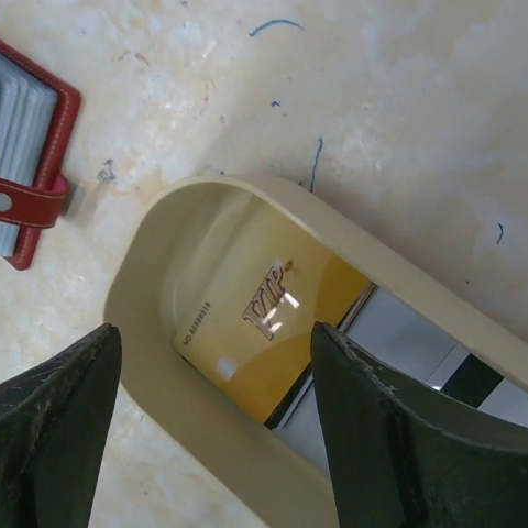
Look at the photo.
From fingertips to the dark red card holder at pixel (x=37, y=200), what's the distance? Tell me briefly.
I'd put it at 12.0 centimeters.
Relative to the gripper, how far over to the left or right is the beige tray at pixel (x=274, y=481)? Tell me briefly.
Estimate: 2.2 centimeters to the right.
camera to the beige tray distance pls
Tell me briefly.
Looks like 18.7 centimeters.
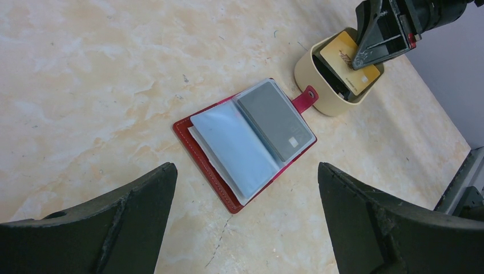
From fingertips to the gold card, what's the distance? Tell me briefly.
I'd put it at 28.7 centimeters.
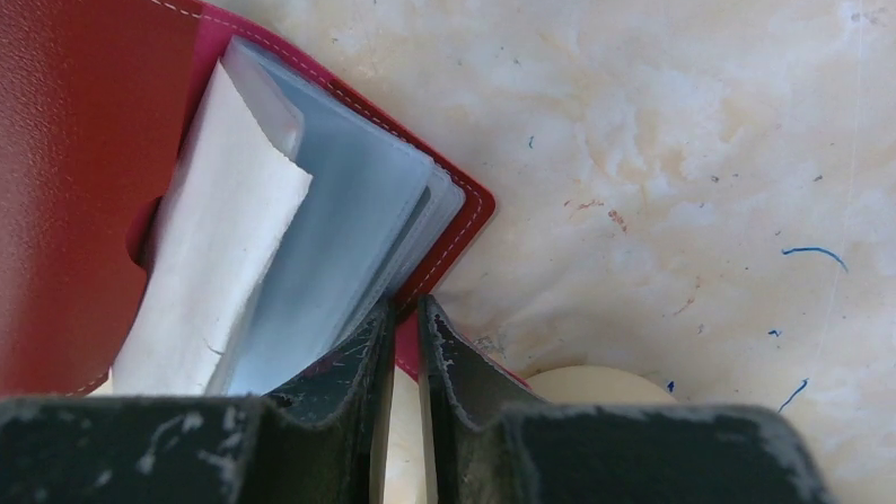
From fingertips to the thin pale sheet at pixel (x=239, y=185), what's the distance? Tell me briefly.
I'd put it at 7.4 centimeters.
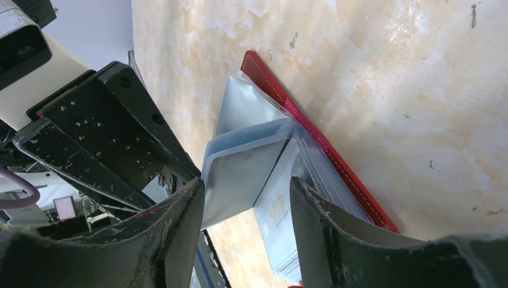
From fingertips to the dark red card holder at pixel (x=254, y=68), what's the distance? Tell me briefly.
I'd put it at 9.0 centimeters.
